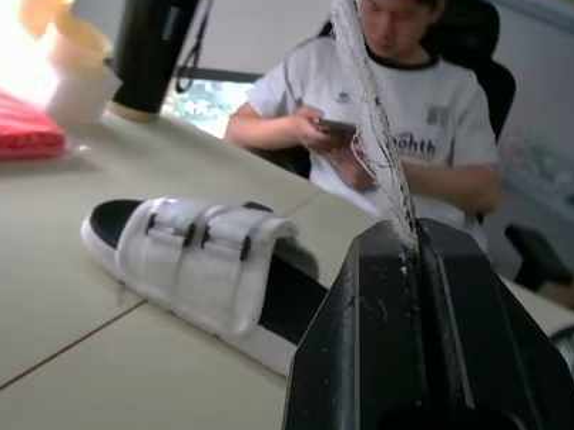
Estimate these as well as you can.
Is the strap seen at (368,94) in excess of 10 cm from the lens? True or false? False.
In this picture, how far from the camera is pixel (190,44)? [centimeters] About 71.8 cm.
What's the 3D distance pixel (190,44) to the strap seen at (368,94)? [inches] 26.9 in
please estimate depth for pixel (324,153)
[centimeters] The camera is 91.6 cm from pixel (324,153).
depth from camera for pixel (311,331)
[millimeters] It's roughly 70 mm from the lens.
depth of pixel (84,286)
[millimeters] I'd estimate 363 mm.
